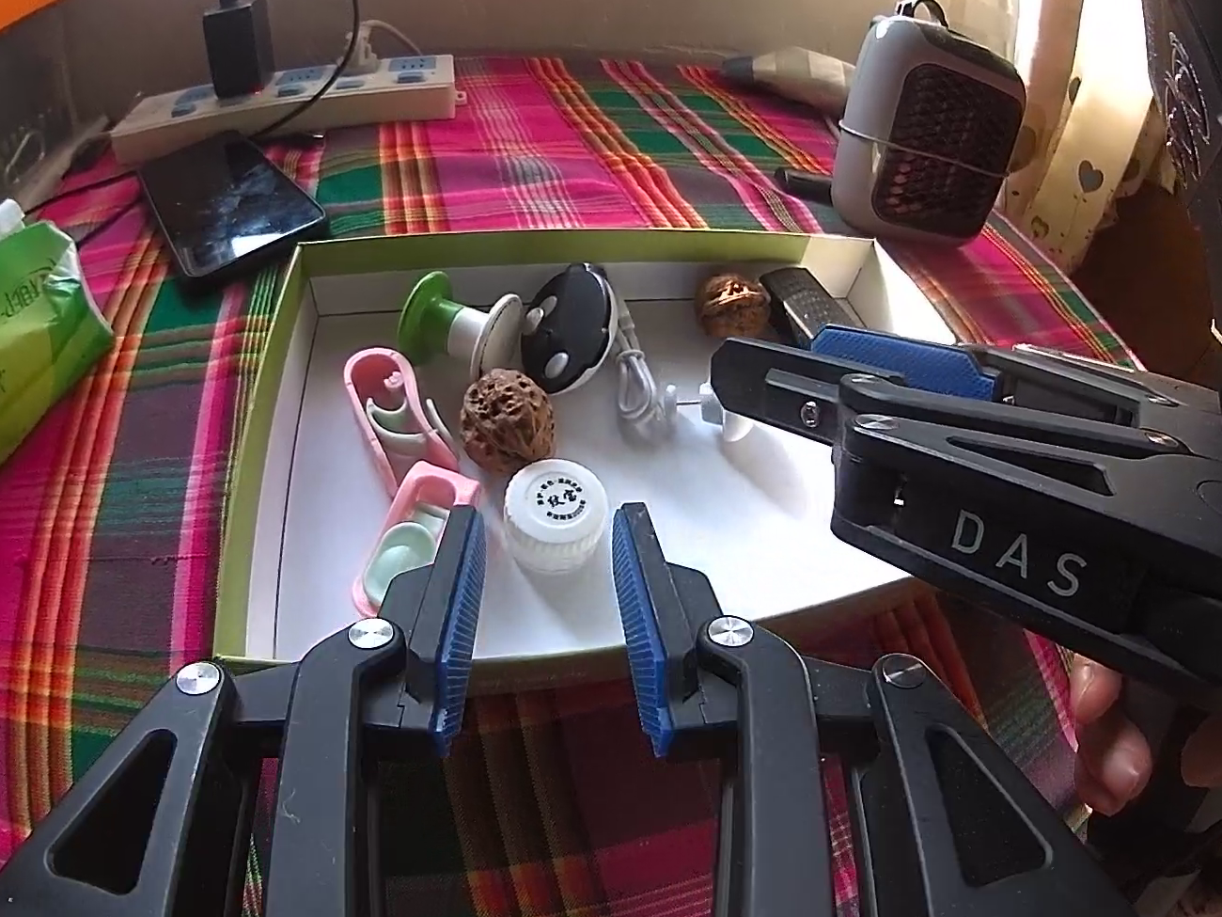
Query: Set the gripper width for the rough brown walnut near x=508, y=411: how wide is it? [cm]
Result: That'd be about 2.7 centimeters.
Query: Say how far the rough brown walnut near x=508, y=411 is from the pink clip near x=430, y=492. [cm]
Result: Around 3.0 centimeters, point to point.
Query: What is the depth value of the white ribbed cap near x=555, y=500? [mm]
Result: 148 millimeters from the camera.
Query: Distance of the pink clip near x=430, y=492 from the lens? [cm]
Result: Somewhere near 14.8 centimeters.
